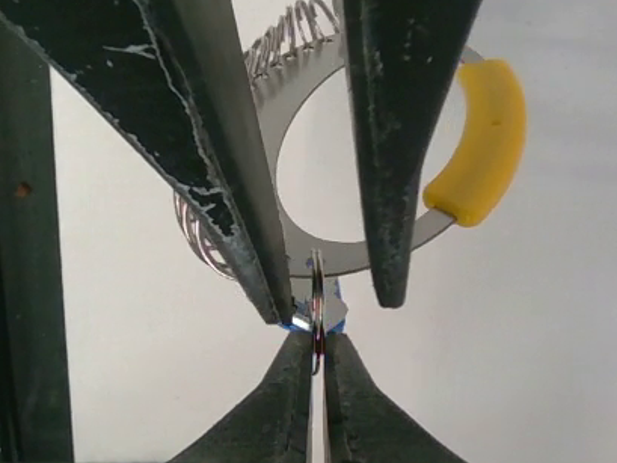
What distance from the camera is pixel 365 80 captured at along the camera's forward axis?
8.1 centimetres

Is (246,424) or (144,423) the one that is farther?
(144,423)

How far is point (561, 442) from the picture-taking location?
0.445 m

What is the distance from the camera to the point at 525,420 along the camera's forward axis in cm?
43.1

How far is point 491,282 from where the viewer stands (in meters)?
0.385

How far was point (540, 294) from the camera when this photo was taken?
39.4 centimetres

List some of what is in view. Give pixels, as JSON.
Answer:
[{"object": "keyring", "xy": [477, 133]}]

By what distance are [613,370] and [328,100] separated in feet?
0.886

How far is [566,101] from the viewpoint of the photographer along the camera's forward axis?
1.145 ft

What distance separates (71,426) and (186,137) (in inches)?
13.52

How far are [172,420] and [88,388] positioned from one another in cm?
5.3

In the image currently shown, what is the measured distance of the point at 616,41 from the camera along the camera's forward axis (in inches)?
13.42

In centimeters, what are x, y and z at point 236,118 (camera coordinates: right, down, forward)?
(-1.1, -1.7, 10.1)

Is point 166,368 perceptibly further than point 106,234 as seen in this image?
Yes

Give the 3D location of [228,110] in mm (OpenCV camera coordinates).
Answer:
(-11, -17, 96)

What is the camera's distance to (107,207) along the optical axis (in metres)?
0.332

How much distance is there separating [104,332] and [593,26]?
306 mm

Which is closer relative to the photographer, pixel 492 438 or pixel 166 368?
pixel 166 368
